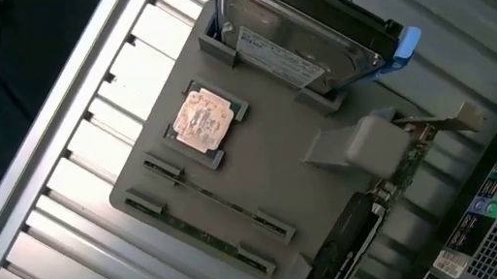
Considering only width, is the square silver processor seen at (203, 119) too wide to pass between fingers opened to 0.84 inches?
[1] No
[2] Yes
2
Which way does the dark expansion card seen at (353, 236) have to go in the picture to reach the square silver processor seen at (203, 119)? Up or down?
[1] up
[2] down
1
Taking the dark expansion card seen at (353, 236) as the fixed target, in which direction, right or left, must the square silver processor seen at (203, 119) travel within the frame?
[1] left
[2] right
2
